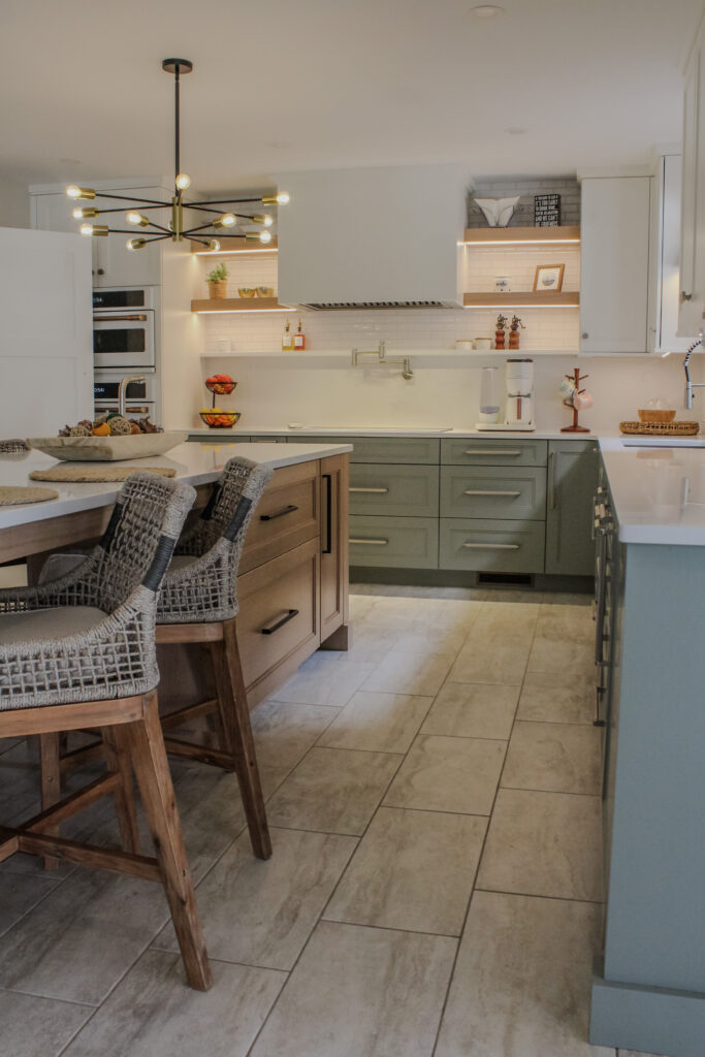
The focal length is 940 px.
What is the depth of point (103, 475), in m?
2.295
